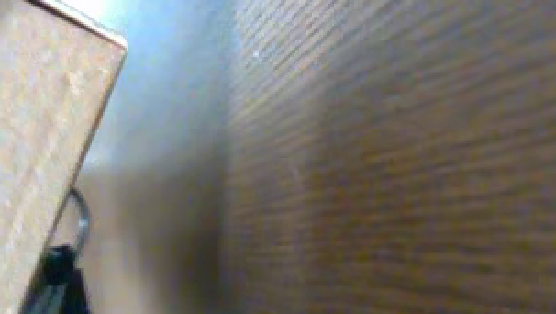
The additional distance from the camera to the surface at x=233, y=265, beyond the surface at x=276, y=221, is 3.6 cm.
The additional distance from the camera to the surface at x=270, y=272, beyond the surface at x=334, y=65, is 4.1 cm.
The surface at x=233, y=265 and the surface at x=276, y=221 are 4.3 cm apart.
Seen from the camera, the surface at x=388, y=287 lies at a depth of 10.7 cm.
The surface at x=353, y=215 appears at a camera distance of 11.7 cm.
Along the camera's viewing axis, the surface at x=388, y=8 is 10.2 cm out.
